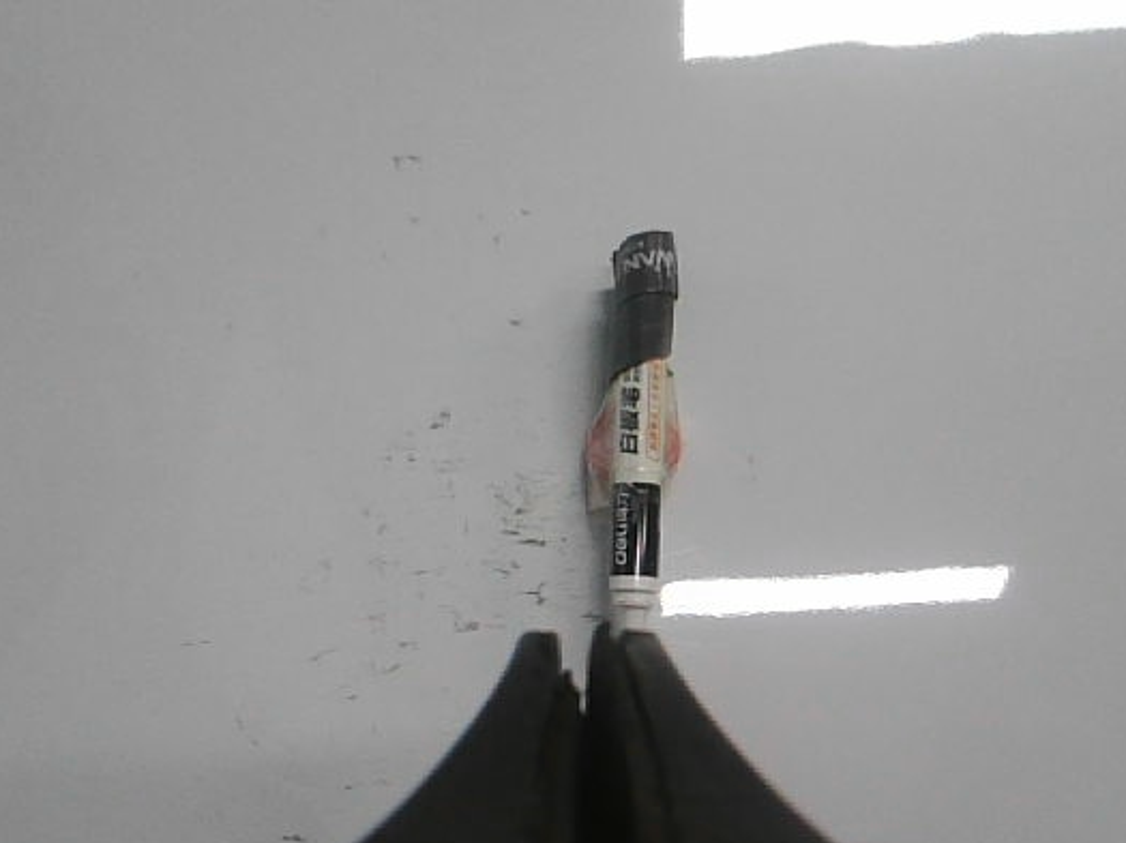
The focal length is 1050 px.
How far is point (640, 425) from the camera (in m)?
0.318
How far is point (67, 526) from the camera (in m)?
0.336
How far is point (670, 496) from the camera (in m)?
0.339
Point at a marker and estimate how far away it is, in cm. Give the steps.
Position in the image: (631, 445)
Endpoints: (593, 432), (678, 432)
Apparent size = 678 - 593 = 85 px
Physical size ≈ 2.7 cm
Depth = focal length * physical size / apparent size = 1050 * 2.7 / 85 = 33.4 cm
